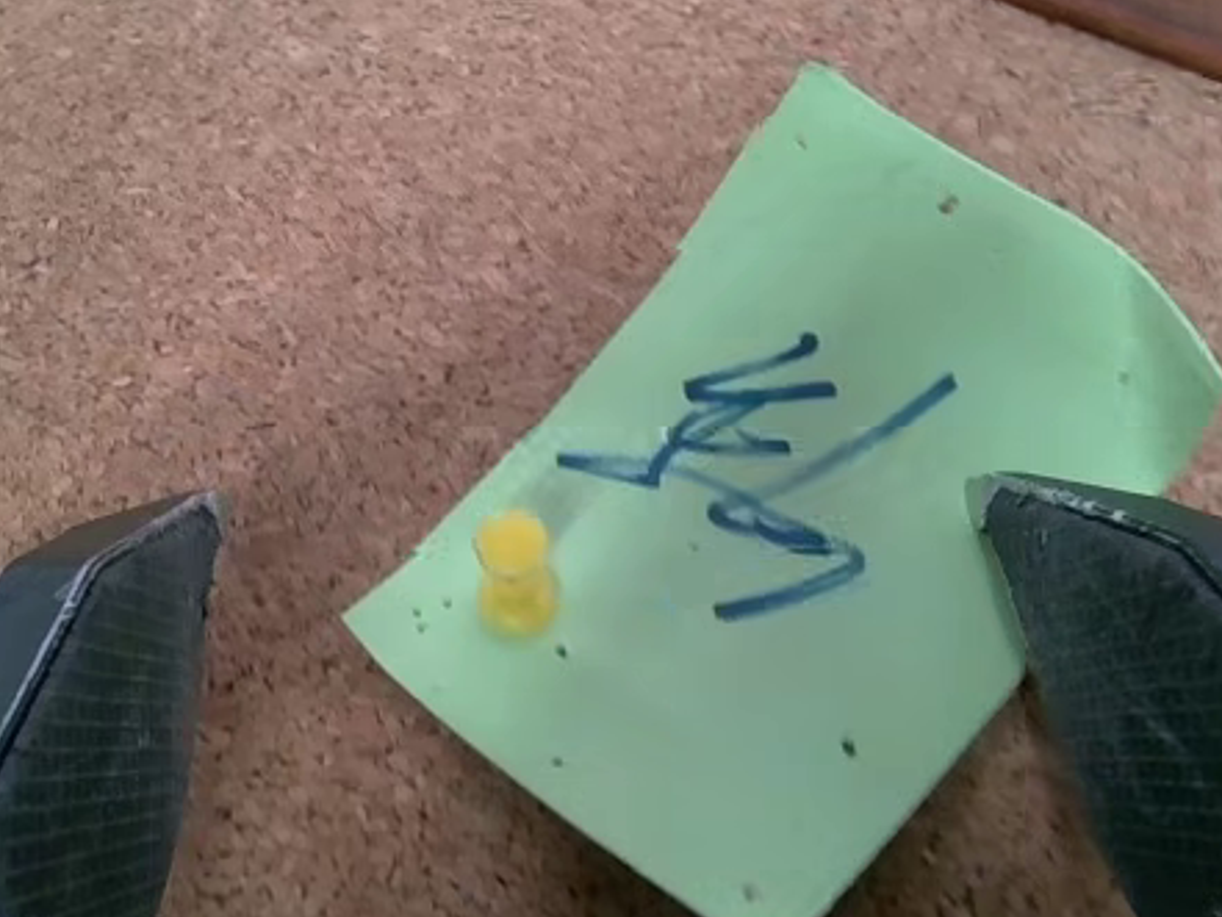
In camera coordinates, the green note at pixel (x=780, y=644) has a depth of 10.2 centimeters.
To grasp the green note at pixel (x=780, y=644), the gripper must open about 5.3 centimeters.
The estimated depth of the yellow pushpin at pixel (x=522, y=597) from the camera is 10.4 centimeters.
